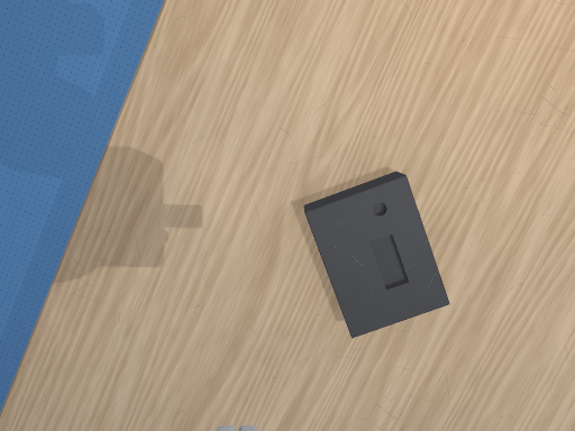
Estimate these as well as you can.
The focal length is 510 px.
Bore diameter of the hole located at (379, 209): 8 mm
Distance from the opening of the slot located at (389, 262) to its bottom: 6 mm
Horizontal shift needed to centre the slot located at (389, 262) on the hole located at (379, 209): 30 mm
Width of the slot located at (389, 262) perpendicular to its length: 13 mm
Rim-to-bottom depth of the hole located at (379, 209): 6 mm
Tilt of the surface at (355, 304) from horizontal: 0°
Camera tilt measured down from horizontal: 81°
